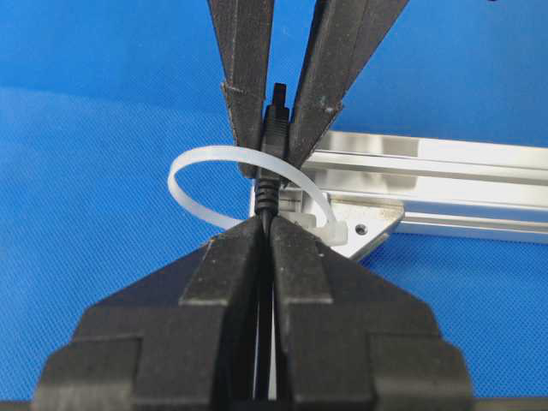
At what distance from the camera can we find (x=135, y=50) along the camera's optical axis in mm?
280

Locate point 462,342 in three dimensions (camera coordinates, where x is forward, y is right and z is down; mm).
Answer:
(217, 75, 50)

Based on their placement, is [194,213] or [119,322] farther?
[194,213]

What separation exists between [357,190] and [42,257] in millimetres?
128

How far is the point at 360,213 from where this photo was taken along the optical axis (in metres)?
0.21

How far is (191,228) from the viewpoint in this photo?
23.3 centimetres

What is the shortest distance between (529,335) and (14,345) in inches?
7.80

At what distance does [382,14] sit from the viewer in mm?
139

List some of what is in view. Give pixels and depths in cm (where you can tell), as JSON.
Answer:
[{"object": "plug", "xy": [274, 128], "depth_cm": 16.8}, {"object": "wire", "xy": [266, 198]}]

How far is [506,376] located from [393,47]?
6.70 inches

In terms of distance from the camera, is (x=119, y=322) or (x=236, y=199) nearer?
(x=119, y=322)

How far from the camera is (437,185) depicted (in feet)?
0.71

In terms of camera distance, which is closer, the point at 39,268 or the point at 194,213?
the point at 194,213

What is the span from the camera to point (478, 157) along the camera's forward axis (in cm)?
22.1

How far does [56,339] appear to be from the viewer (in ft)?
0.68

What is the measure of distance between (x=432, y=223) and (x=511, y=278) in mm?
42

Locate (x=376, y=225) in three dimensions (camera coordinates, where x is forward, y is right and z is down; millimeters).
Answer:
(211, 40, 5)

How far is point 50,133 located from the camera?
0.25 meters
